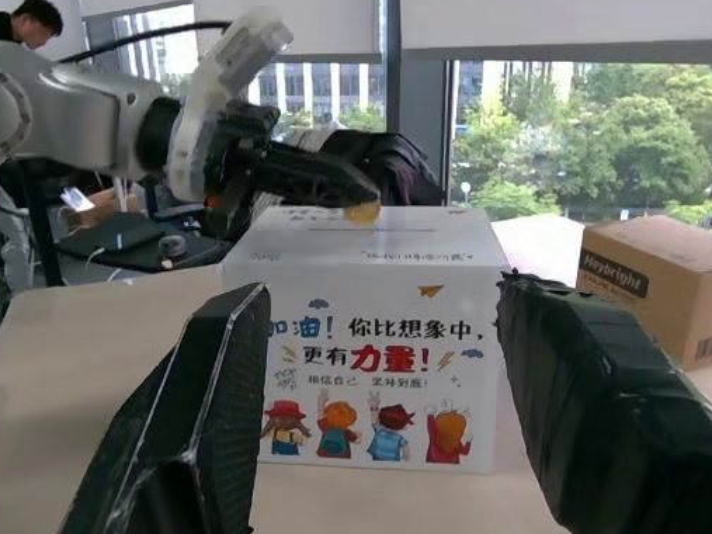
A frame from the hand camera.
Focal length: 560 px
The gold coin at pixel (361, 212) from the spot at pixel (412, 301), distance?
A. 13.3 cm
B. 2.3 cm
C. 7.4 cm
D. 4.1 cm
C
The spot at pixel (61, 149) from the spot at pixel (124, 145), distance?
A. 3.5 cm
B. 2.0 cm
A
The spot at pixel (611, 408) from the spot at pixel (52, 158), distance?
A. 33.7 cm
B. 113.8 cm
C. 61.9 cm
A
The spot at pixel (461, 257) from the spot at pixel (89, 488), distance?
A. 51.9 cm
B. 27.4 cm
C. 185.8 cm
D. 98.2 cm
B
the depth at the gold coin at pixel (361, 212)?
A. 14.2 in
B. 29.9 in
A
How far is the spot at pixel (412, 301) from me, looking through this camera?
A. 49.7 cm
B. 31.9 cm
B
